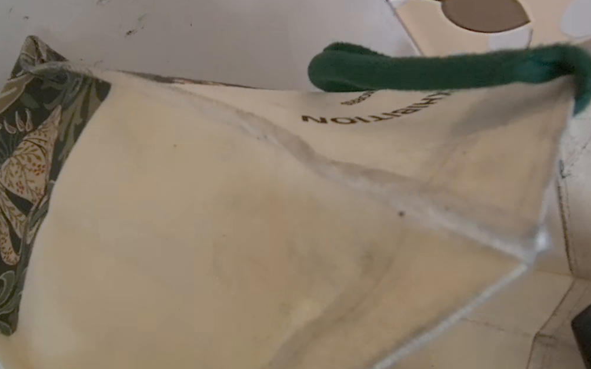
How far does the camera sit from the spot at pixel 31,87?
A) 204 millimetres
B) 100 millimetres
A
What's the spatial distance between the spot at pixel 31,87 and the spot at pixel 190,30?
A) 139 millimetres
B) 72 millimetres
A
I'm wondering how far the spot at pixel 274,19 is from the spot at pixel 33,259.
A) 296 millimetres
B) 143 millimetres
C) 614 millimetres
D) 69 millimetres
A
